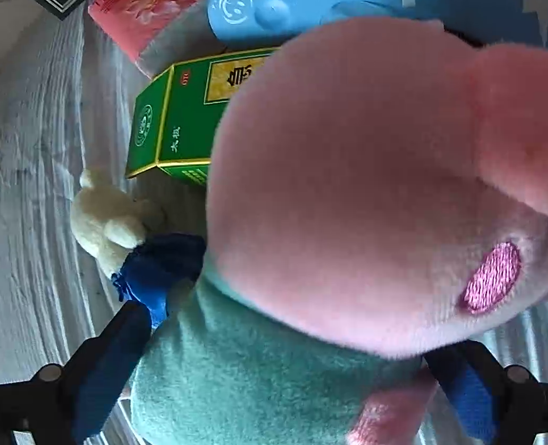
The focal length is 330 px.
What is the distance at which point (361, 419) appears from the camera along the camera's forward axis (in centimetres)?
7.4

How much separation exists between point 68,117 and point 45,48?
0.146 meters

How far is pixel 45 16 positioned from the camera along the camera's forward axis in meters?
0.282

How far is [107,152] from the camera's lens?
0.664 ft

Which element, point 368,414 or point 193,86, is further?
point 193,86

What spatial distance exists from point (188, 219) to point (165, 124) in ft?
0.181

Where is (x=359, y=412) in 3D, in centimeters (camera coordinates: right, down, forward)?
(2.3, 5.1, 7.4)

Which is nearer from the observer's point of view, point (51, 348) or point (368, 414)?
point (368, 414)

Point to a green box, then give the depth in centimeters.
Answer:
(175, 115), 14.0 centimeters

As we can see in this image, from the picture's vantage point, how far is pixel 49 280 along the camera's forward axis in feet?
0.677

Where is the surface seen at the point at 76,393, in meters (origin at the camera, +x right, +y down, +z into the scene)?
(-0.049, 0.043, 0.061)

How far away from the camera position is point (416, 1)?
0.321 ft

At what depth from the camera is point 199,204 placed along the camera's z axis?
174mm

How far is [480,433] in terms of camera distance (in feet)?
0.189

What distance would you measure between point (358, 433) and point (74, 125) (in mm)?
272

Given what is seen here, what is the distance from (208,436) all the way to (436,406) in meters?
0.120

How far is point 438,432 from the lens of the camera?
0.129 meters

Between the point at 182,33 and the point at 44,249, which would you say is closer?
the point at 182,33
